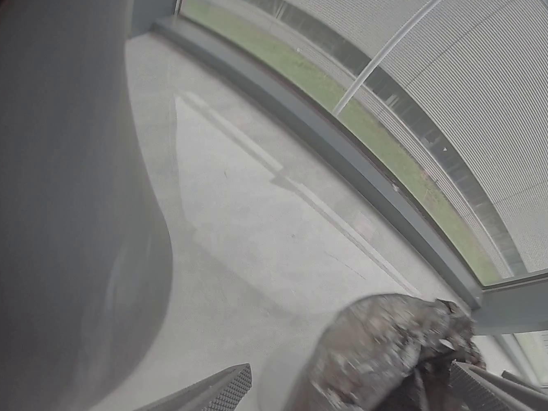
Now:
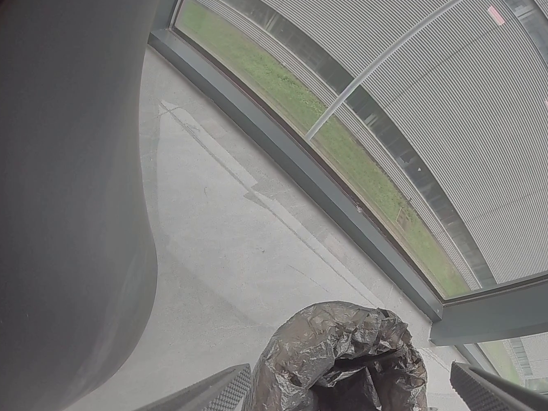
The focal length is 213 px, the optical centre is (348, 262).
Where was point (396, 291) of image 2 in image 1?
[435, 277]
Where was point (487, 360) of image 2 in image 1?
[521, 350]
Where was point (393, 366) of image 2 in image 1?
[448, 368]
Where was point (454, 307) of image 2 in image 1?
[493, 294]
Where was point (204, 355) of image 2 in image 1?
[231, 354]
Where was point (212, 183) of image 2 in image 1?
[232, 163]
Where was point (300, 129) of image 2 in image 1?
[325, 105]
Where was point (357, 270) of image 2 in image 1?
[395, 255]
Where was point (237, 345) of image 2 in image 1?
[267, 342]
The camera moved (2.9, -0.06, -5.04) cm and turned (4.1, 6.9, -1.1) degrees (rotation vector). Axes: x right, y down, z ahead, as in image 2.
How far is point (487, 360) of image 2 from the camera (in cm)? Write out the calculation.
Match in image 1: (521, 350)
Lens distortion: too large to triangulate
Estimated depth ~ 101.3 cm
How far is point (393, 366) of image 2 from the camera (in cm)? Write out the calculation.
Match in image 1: (448, 368)
Lens distortion: too large to triangulate
Estimated depth ~ 27.4 cm
